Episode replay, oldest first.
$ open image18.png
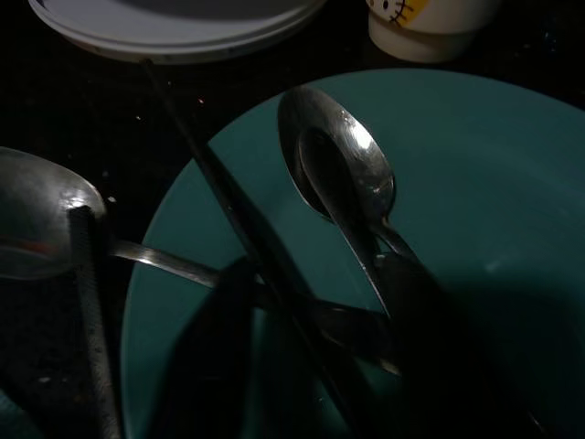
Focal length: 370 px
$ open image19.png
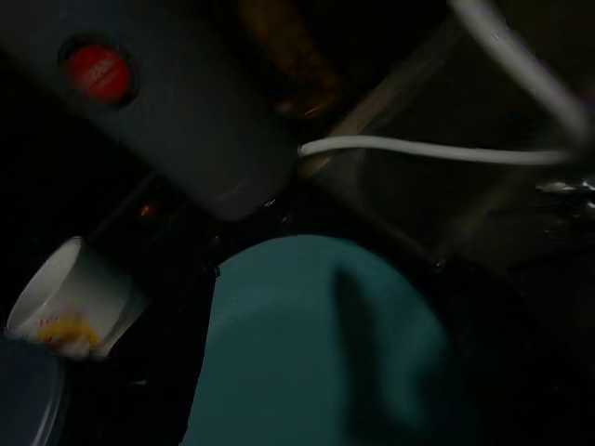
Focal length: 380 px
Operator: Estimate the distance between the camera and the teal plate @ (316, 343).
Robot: 19.5 cm
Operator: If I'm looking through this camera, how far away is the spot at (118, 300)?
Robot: 32.8 cm
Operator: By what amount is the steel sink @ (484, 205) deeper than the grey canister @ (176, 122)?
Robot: 17.7 cm
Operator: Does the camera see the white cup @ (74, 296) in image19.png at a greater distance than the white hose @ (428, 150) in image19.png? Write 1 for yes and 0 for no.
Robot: 0
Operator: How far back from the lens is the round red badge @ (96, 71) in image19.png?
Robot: 24.1 cm
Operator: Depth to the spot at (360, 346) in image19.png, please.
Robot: 12.4 cm
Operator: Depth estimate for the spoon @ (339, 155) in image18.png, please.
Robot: 13.9 cm
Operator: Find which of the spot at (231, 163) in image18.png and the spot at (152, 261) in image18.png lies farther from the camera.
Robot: the spot at (231, 163) in image18.png
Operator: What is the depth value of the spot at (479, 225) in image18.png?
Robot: 13.3 cm
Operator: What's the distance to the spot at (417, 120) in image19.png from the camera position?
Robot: 38.6 cm
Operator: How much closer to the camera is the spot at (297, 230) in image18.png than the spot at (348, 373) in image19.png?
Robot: 2.1 cm
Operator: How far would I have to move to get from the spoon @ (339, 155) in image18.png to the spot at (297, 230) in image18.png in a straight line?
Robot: 3.2 cm
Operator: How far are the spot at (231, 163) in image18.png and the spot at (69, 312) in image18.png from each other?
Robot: 7.9 cm
